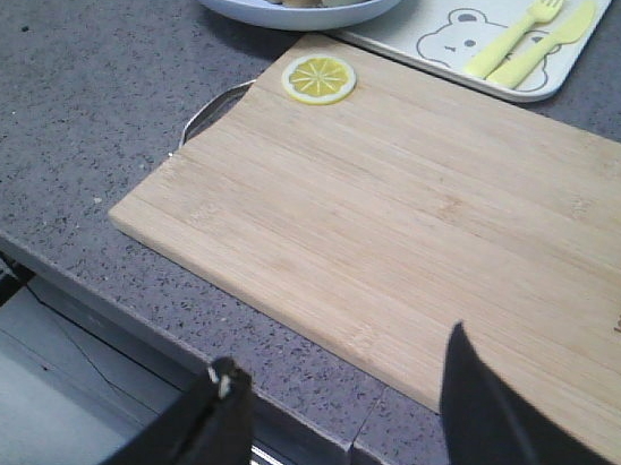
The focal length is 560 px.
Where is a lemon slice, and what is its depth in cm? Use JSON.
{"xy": [316, 79], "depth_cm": 43.4}
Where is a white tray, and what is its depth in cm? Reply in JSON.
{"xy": [442, 23], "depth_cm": 50.8}
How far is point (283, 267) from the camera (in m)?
0.336
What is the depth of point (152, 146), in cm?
41.8
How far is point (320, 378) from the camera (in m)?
0.311
